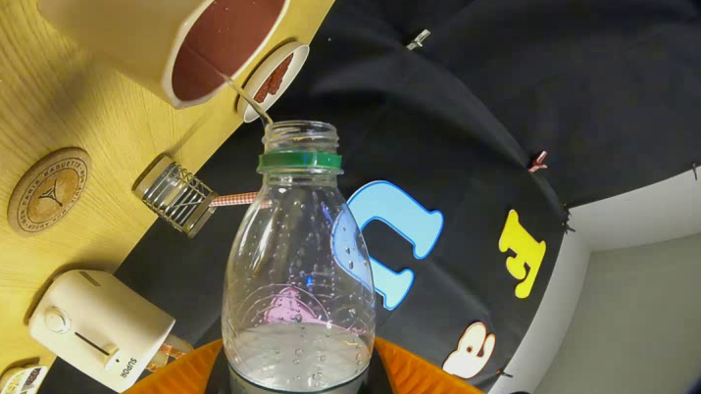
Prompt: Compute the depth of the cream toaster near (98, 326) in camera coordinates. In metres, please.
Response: 0.245

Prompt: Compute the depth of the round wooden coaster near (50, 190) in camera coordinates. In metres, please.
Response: 0.181

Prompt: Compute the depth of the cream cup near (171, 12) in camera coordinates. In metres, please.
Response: 0.069

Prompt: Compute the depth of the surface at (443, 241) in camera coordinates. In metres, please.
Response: 0.969

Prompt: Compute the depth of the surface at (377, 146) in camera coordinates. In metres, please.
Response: 0.934

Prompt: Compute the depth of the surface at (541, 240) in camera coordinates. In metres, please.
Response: 1.269

